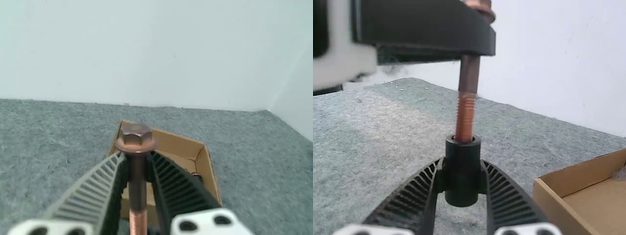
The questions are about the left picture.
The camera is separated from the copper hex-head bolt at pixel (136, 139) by 11.4cm.
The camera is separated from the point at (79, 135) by 43.3cm.
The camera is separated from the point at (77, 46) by 47.3cm.
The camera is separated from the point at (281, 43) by 66.0cm.
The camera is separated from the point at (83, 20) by 45.1cm.
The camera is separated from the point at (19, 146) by 37.2cm.
